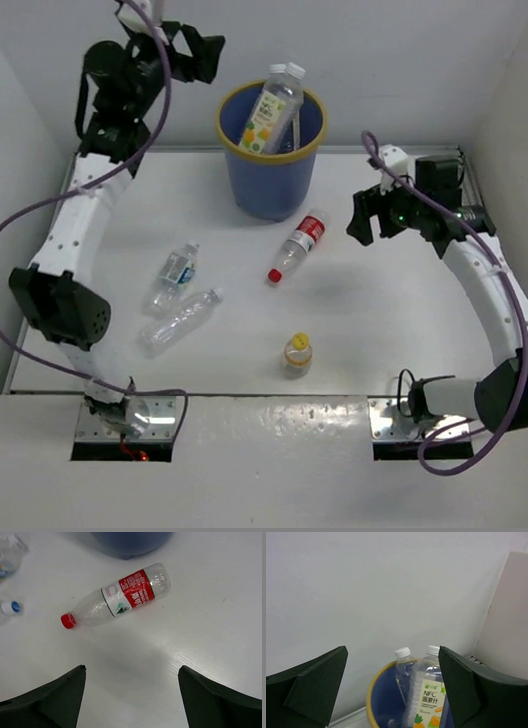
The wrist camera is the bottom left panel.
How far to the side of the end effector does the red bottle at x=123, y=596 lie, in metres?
left: 0.018 m
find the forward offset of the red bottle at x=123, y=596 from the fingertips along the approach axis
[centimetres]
20.4 cm
